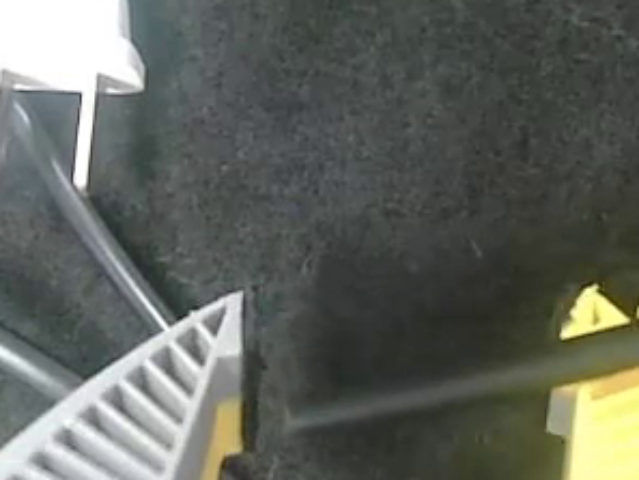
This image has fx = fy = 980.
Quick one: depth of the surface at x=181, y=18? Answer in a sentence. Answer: It's about 13.5cm away.
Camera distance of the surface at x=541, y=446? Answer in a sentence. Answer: I'd estimate 12.8cm.
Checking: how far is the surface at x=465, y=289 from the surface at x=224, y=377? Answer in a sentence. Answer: I get 3.7cm.
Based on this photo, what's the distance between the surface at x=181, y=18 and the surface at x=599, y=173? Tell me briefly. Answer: approx 6.0cm
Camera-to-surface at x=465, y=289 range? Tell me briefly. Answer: Looks like 12.9cm.
